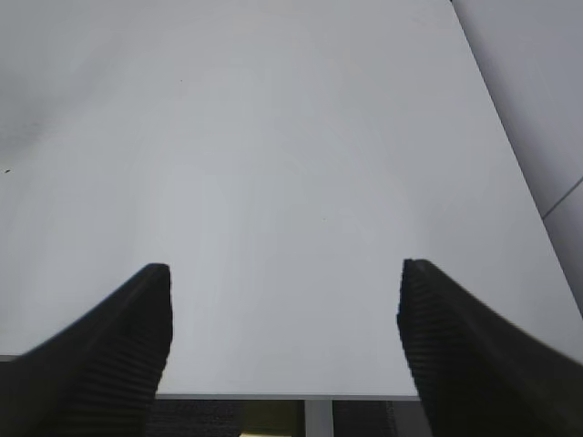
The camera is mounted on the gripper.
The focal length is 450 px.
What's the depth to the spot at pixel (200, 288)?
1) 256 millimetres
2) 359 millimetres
2)
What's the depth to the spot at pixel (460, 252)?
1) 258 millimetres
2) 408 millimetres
2)
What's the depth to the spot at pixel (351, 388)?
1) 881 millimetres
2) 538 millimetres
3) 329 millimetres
3)
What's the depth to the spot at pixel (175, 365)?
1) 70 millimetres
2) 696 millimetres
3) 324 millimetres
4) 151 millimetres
3)
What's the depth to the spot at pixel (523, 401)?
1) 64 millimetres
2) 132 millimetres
1)
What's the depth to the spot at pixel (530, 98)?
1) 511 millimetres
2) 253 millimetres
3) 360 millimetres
1)
